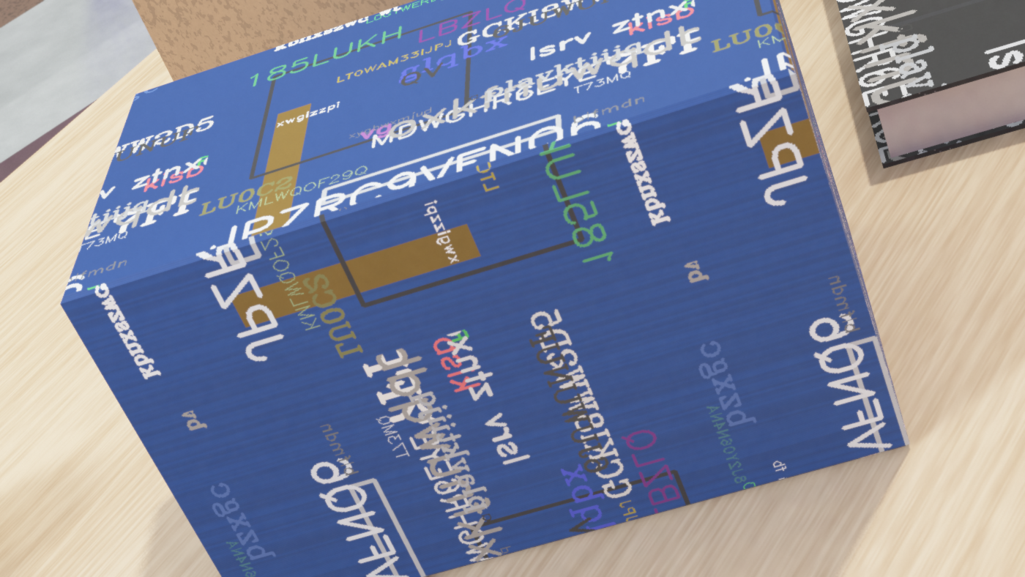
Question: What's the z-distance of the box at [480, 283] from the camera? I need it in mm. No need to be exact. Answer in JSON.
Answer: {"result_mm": 289}

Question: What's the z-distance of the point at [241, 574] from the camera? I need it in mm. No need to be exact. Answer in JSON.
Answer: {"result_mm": 322}

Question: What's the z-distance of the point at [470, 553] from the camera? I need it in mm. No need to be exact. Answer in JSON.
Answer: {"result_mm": 319}

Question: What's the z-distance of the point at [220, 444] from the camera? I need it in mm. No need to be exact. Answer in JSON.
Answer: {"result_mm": 306}

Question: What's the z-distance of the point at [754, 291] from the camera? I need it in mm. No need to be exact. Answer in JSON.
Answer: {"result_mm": 290}

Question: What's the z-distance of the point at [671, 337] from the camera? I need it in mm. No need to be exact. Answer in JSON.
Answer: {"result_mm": 295}

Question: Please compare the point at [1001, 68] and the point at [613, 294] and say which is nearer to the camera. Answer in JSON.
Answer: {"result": "point at [613, 294]"}

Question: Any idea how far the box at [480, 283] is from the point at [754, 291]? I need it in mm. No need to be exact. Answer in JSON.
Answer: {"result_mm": 42}

